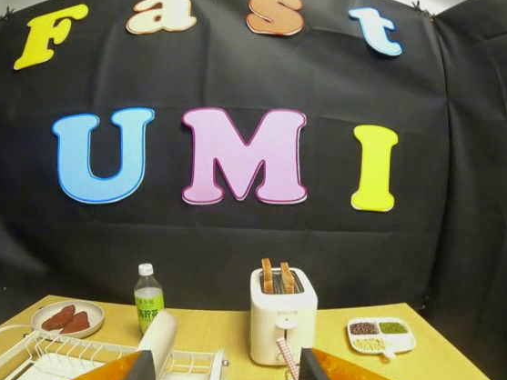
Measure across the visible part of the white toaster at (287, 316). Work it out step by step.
True span ≈ 11.7 cm
Opposite edges: (250, 316), (315, 316)
Apparent span = 315 − 250 = 65 px
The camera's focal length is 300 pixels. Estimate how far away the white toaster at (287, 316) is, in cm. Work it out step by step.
Distance from the camera = focal length × true span ÷ apparent span = 300 × 11.7 ÷ 65 = 54.0 cm
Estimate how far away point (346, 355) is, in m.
0.55
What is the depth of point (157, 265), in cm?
84.9
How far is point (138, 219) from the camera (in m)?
0.82
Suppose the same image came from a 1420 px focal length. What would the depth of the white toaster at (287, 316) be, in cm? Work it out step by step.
Distance from the camera = focal length × true span ÷ apparent span = 1420 × 11.7 ÷ 65 = 255.6 cm
